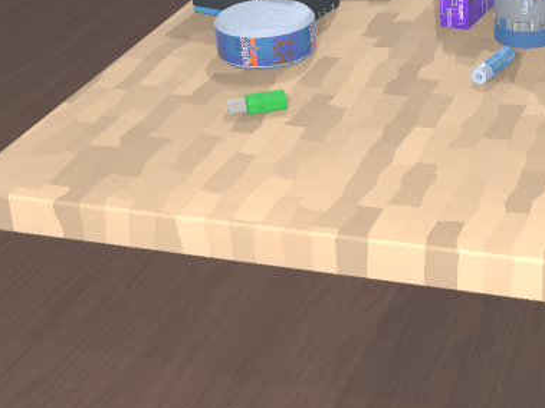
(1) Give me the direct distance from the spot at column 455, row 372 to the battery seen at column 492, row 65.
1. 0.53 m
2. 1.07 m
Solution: 2
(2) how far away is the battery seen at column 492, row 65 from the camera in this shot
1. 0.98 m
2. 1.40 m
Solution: 1
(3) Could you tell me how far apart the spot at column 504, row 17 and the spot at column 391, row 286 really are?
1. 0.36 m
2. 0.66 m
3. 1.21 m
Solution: 3
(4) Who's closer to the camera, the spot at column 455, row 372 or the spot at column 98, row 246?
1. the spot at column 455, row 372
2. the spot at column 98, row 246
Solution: 1
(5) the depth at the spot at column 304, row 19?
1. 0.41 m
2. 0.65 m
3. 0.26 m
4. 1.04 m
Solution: 4
